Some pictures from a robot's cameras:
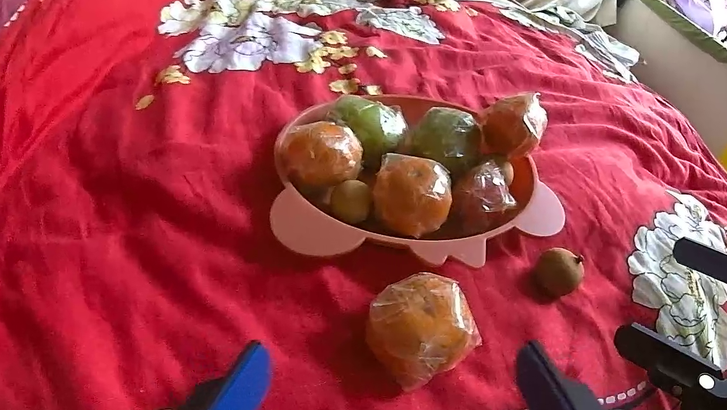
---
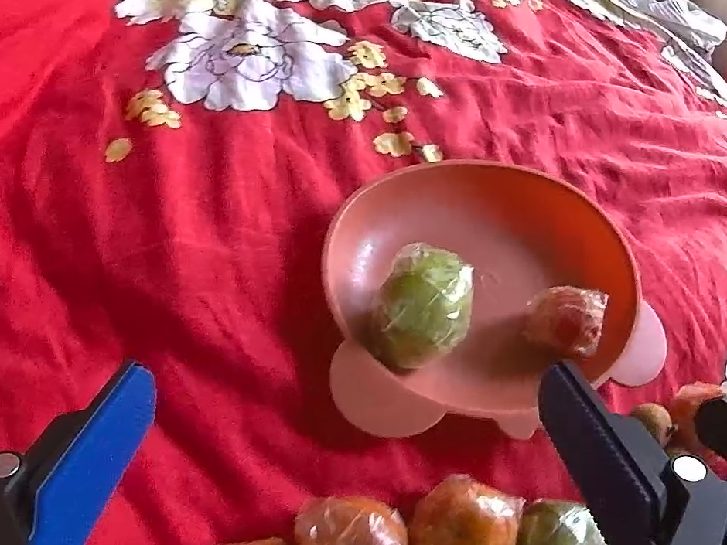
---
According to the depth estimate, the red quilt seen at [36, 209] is 213 mm from the camera.
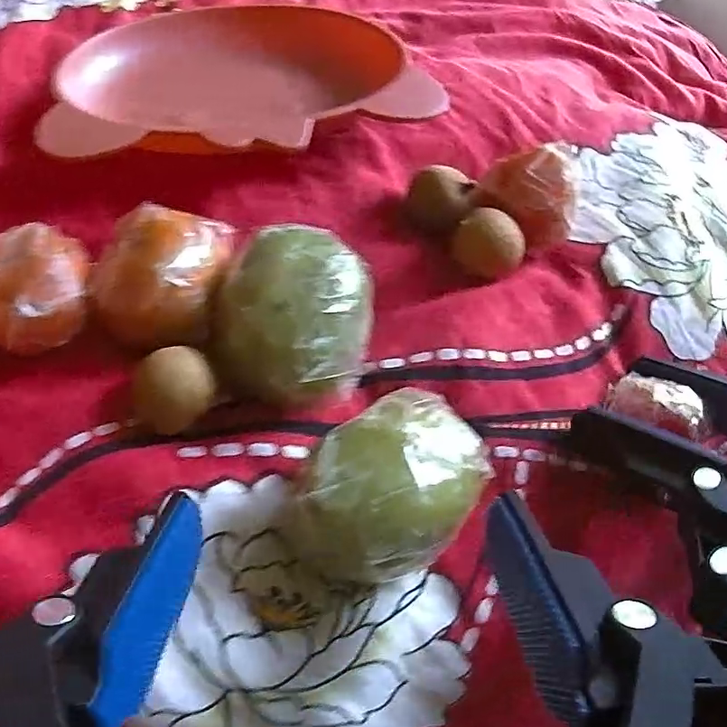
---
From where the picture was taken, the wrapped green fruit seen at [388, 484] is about 120 mm away.
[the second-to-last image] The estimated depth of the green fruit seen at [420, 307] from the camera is 182 mm.
